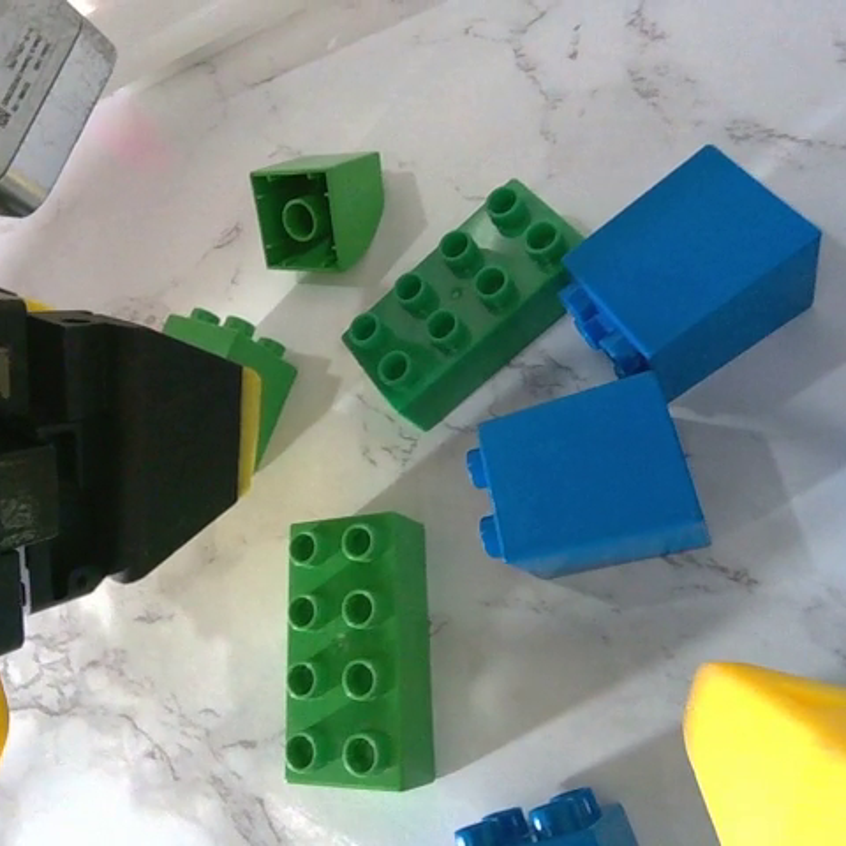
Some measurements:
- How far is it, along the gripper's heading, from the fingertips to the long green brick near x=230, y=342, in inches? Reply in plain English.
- The along-axis distance from the fingertips to the long green brick near x=230, y=342 works out to 4.8 inches.
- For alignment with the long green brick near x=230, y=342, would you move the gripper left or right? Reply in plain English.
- For alignment with the long green brick near x=230, y=342, the direction of travel is left.
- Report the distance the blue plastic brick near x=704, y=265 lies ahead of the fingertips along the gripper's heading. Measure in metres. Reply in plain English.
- The axial distance from the jaws to the blue plastic brick near x=704, y=265 is 0.071 metres.
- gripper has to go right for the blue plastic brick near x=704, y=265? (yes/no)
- Yes.
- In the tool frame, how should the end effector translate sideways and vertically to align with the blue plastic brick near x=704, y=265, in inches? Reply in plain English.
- The sideways and vertical offset from the gripper's axis to the blue plastic brick near x=704, y=265 is 2.8 inches right and 1.7 inches up.
